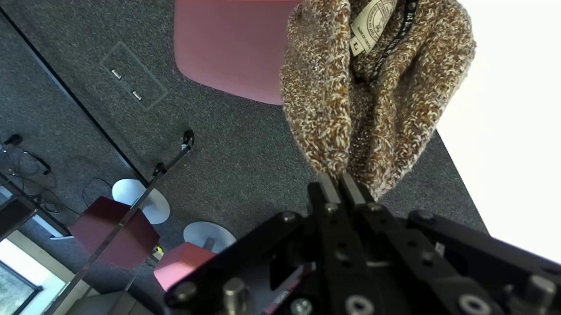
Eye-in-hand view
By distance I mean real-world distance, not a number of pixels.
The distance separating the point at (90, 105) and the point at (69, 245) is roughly 6.0 ft.
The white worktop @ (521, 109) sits 2.1 ft from the camera.
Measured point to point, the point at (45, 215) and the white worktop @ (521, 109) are 10.6 ft apart.
